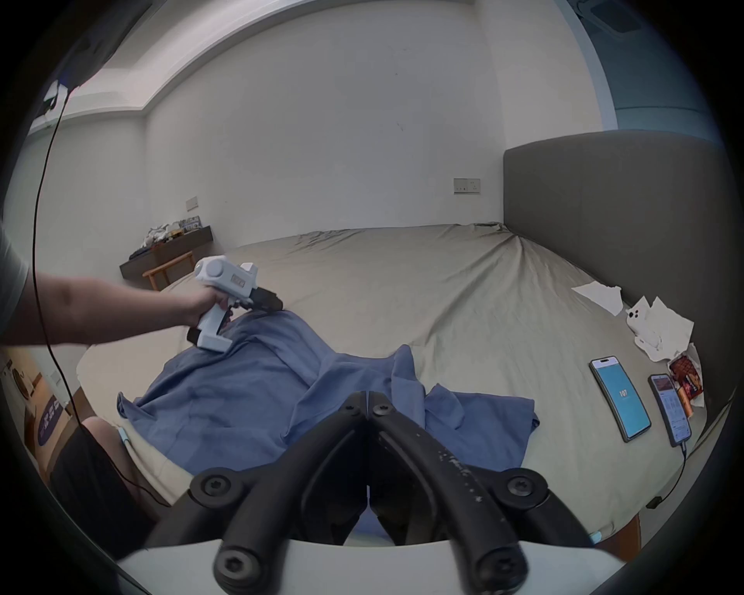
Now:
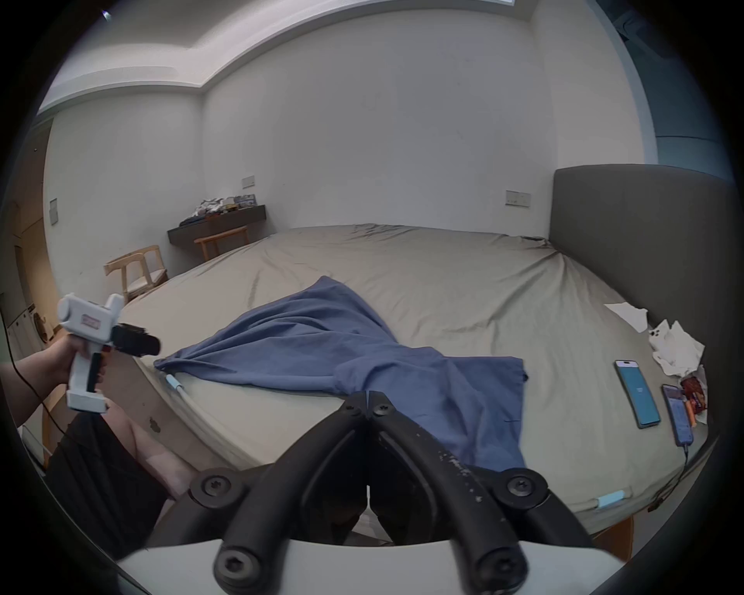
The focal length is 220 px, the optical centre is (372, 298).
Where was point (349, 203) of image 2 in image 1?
[292, 213]
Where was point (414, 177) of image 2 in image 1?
[354, 178]
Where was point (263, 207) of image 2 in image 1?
[208, 228]
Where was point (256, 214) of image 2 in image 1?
[201, 236]
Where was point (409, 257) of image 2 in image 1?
[348, 265]
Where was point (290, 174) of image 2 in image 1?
[231, 190]
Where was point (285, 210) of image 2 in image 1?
[230, 229]
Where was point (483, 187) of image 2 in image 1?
[428, 178]
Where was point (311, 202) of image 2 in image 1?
[254, 217]
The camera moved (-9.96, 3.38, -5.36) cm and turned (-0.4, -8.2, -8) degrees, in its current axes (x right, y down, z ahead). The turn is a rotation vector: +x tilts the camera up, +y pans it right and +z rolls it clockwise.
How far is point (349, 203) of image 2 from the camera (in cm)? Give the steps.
Match in image 1: (292, 213)
Lens distortion: too large to triangulate
Depth ≈ 151.3 cm
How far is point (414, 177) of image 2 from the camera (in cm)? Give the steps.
Match in image 1: (354, 178)
Lens distortion: too large to triangulate
Depth ≈ 130.2 cm
